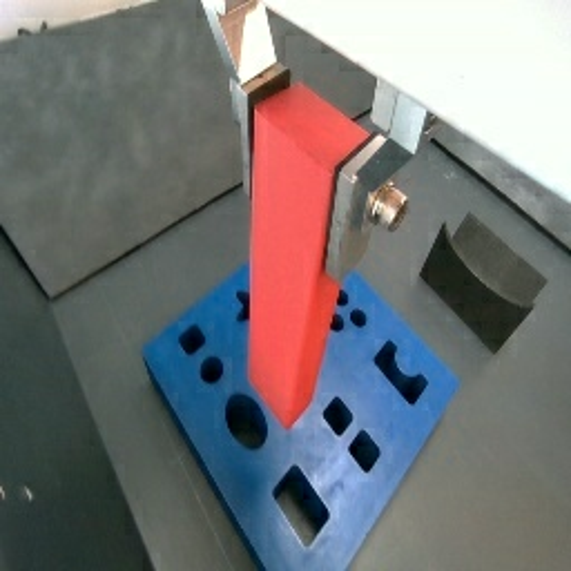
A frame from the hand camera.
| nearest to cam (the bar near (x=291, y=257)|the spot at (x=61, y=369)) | bar near (x=291, y=257) |
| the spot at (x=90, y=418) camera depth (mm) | 350 |
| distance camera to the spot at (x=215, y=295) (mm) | 378 |
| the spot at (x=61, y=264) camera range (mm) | 414 |
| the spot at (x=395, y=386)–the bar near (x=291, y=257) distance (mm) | 271 |
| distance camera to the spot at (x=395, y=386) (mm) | 373 |
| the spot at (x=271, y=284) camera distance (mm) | 168 |
